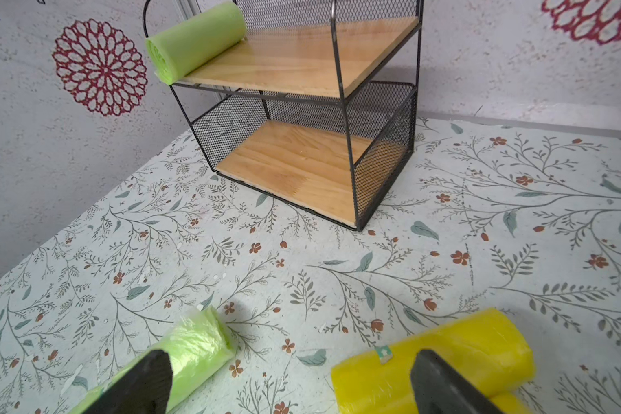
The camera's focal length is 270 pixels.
Which direction, left or right as seen by the camera, moves the green roll at column 184, row 47 horizontally farther from the outermost yellow roll at column 482, row 345?

left

Would the test x < width / 2 evaluate to true for the outermost yellow roll at column 482, row 345?

no

Once the photo is flipped top to bottom, which side of the frame holds the green roll at column 184, row 47, right or left?

left

